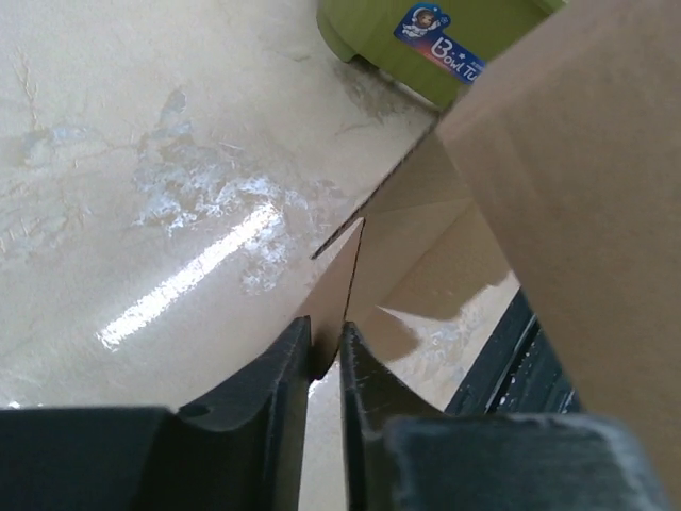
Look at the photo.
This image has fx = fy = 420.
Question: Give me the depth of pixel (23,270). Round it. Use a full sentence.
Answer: The scene depth at pixel (23,270) is 25cm.

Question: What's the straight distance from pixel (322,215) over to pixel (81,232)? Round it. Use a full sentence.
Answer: The real-world distance between pixel (322,215) and pixel (81,232) is approximately 17cm.

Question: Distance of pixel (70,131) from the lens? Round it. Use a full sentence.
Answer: Along the camera's viewing axis, pixel (70,131) is 28cm out.

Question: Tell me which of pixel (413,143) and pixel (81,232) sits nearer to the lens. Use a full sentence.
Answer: Of pixel (81,232) and pixel (413,143), the one nearer the lens is pixel (81,232).

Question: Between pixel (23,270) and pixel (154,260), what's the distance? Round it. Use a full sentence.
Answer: distance from pixel (23,270) to pixel (154,260) is roughly 7cm

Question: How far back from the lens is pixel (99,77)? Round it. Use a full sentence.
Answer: The estimated depth of pixel (99,77) from the camera is 30cm.

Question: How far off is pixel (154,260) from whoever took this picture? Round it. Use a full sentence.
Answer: Pixel (154,260) is at a depth of 28cm.

